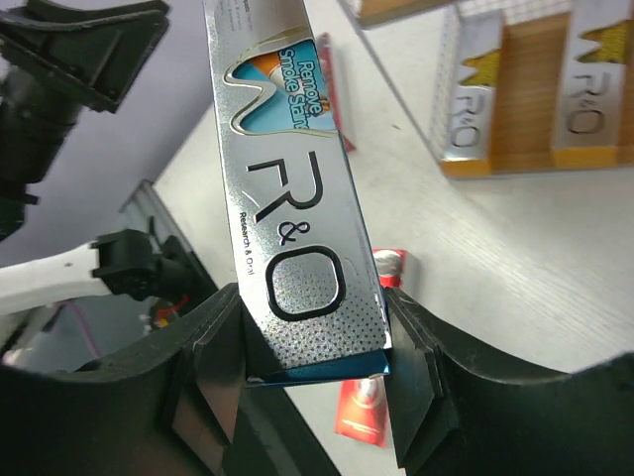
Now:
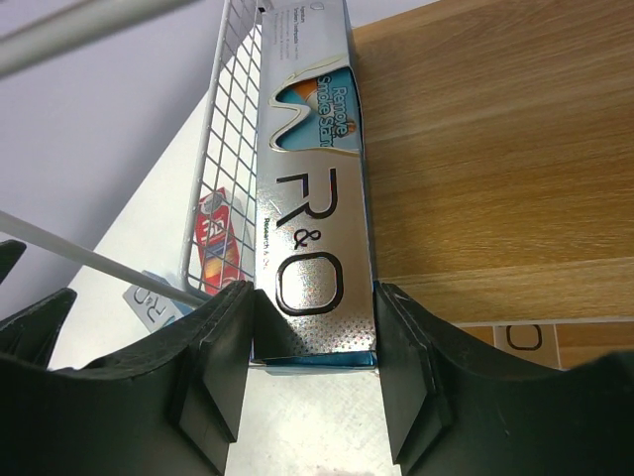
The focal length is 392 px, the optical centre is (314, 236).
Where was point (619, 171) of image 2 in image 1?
out of view
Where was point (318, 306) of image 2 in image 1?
moved
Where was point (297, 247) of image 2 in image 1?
moved
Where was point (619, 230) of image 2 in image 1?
out of view
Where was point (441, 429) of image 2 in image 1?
on the gripper
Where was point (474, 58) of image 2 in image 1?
out of view
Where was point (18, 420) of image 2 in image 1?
on the gripper
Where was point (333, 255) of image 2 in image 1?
moved
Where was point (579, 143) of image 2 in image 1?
out of view
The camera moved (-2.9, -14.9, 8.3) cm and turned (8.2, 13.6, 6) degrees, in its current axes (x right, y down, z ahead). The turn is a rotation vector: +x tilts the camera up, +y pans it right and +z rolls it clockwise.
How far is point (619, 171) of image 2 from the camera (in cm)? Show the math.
In image 1: out of view, so can't triangulate
Depth by eye ≈ 15.2 cm
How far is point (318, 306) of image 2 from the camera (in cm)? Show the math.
In image 1: it moved, so can't triangulate
Depth by eye ≈ 14.1 cm
